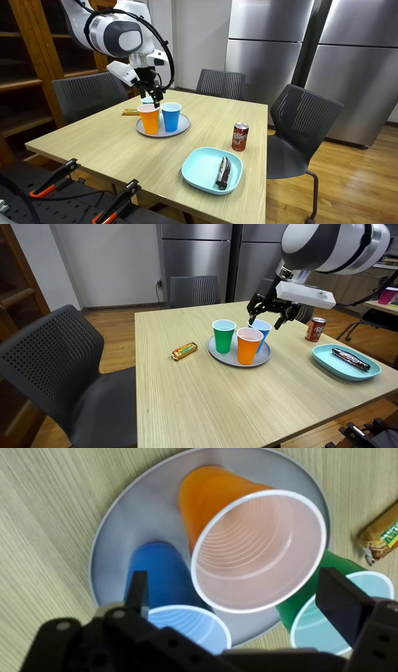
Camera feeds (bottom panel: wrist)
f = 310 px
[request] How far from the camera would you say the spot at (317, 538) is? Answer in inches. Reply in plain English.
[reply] Maybe 8.6 inches.
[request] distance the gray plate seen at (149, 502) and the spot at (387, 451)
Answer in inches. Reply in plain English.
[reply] It's about 10.0 inches.
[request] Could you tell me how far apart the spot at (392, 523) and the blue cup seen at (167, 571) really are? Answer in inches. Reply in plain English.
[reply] ~10.6 inches
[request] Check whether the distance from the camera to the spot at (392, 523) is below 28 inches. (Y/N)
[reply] Y.
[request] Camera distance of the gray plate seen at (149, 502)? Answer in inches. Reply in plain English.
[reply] About 11.5 inches.
